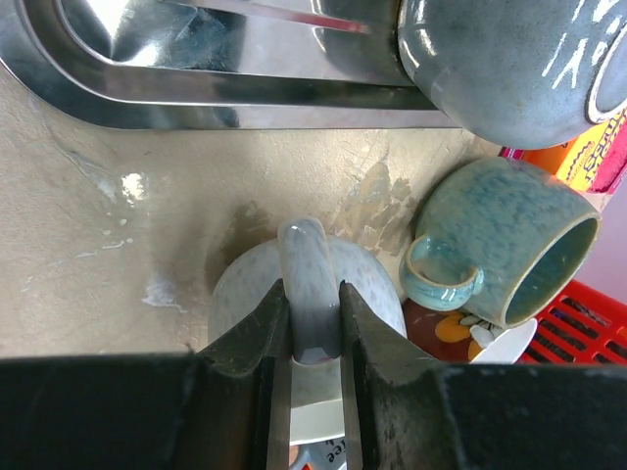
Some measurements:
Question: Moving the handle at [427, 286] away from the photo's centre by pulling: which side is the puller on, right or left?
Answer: right

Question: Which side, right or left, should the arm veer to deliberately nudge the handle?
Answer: right

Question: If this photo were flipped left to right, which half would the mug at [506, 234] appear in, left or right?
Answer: left

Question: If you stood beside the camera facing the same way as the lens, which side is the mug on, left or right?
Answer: right

